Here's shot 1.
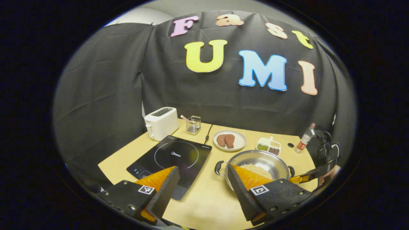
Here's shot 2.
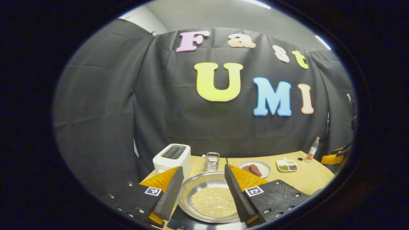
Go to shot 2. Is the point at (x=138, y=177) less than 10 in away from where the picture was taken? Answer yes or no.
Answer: no
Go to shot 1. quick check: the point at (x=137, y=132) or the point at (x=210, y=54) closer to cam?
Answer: The point at (x=210, y=54), I think.
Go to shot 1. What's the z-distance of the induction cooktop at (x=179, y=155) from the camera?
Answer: Approximately 18 in.
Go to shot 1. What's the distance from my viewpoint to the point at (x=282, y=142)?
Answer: Close to 22 in.
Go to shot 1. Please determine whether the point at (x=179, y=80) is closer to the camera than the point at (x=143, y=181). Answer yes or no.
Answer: no
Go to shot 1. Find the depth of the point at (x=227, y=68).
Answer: It's 26 in away.
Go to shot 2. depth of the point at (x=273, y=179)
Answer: 15 in from the camera.
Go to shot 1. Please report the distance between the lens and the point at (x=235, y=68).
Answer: The camera is 25 in from the point at (x=235, y=68).
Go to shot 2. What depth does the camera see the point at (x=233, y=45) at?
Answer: Maybe 23 in.
